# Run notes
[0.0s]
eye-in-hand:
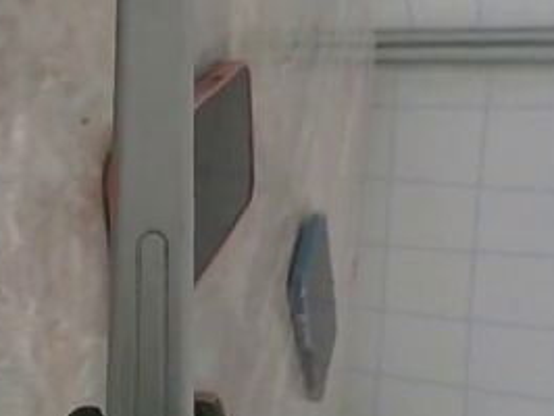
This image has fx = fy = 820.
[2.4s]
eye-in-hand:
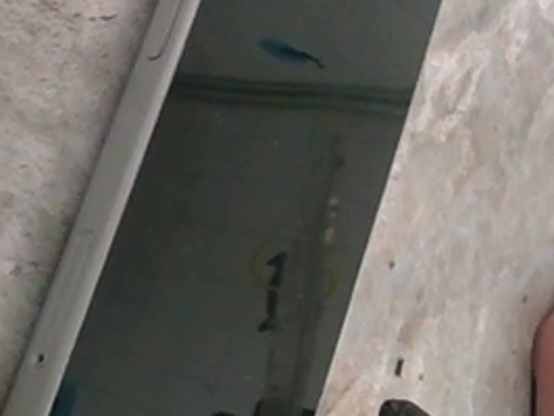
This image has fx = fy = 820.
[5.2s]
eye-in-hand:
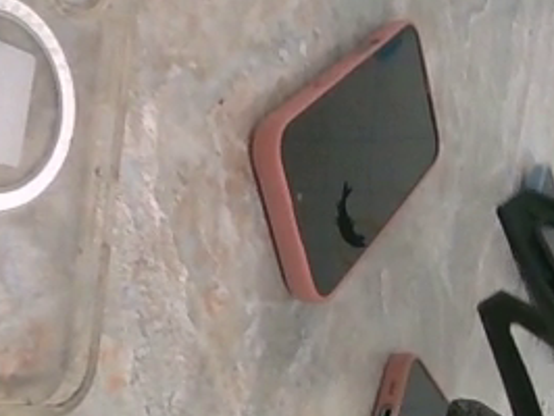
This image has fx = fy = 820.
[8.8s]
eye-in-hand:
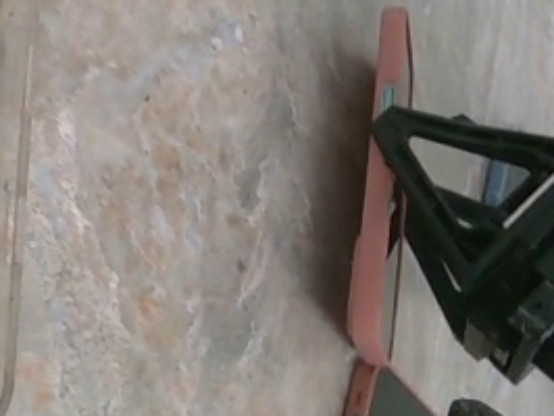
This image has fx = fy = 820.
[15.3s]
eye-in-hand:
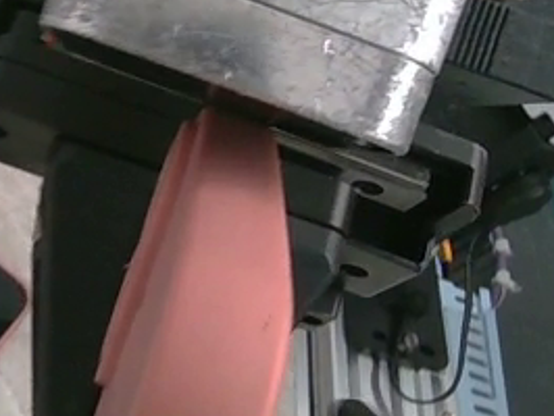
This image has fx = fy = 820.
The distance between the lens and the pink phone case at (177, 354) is 2.5 inches.
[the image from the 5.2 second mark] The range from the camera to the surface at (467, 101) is 19.1 inches.
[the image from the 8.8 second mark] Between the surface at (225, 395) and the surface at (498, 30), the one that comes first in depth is the surface at (225, 395).
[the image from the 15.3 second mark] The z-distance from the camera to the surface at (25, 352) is 15.2 inches.
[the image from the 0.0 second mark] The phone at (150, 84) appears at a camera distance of 3.2 inches.
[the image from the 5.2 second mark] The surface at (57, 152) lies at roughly 8.4 inches from the camera.
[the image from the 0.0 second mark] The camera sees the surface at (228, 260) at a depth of 16.3 inches.
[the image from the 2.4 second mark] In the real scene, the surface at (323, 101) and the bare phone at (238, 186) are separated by 1.1 inches, point to point.
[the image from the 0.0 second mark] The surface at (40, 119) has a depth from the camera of 8.8 inches.
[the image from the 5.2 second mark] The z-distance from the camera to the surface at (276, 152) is 11.3 inches.
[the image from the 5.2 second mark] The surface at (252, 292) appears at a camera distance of 11.6 inches.
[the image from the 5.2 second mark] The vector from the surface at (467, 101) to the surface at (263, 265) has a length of 9.2 inches.
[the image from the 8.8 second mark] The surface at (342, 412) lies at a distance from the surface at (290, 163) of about 4.5 inches.
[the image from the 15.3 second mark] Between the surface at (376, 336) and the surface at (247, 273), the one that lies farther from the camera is the surface at (376, 336).
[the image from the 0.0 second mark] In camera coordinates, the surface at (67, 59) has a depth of 9.3 inches.
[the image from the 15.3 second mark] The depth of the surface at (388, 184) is 6.2 inches.
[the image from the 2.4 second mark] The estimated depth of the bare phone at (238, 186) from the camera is 5.1 inches.
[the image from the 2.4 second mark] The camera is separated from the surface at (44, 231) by 4.3 inches.
